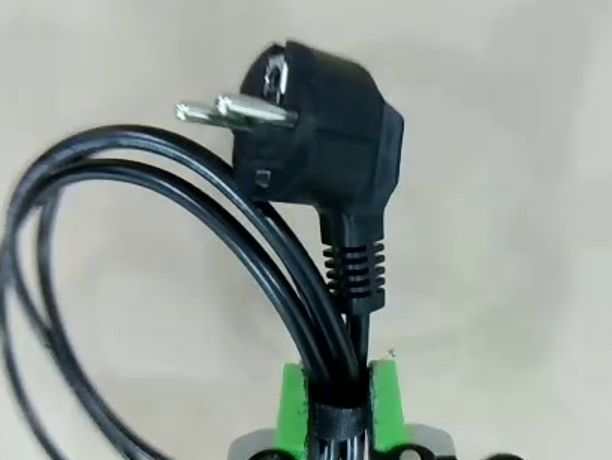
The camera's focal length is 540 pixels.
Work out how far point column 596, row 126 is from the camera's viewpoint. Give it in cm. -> about 21.1cm
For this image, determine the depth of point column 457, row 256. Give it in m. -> about 0.245m
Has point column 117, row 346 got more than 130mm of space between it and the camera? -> yes
